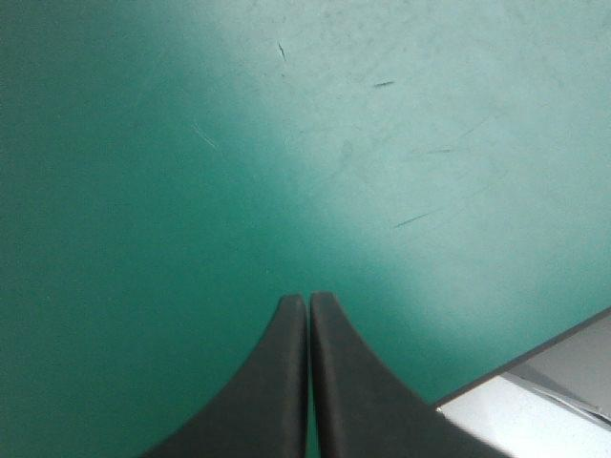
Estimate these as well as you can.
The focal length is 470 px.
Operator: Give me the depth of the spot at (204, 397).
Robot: 8.3 inches.
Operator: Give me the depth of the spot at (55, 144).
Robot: 9.3 inches.
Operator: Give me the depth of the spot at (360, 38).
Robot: 8.6 inches.
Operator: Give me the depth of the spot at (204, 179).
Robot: 8.7 inches.
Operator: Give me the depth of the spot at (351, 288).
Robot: 8.1 inches.
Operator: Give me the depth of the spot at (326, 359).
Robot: 3.4 inches.
